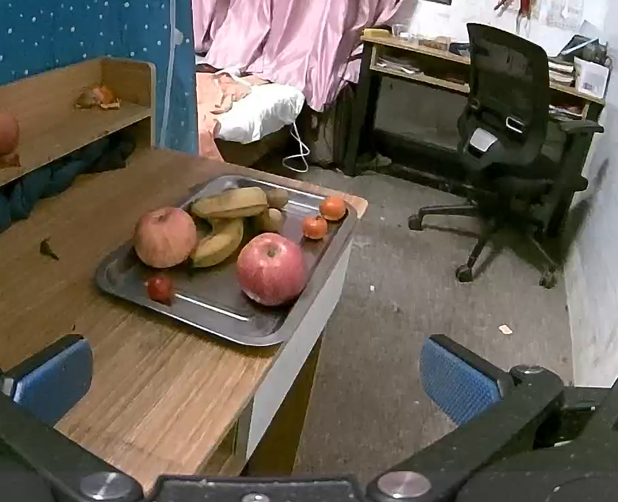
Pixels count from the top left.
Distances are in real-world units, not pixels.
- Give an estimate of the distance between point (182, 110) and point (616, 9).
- 2.18 m
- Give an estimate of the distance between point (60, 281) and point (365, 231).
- 1.73 m
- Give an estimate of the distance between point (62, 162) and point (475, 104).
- 1.72 m
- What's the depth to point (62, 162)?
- 0.61 m
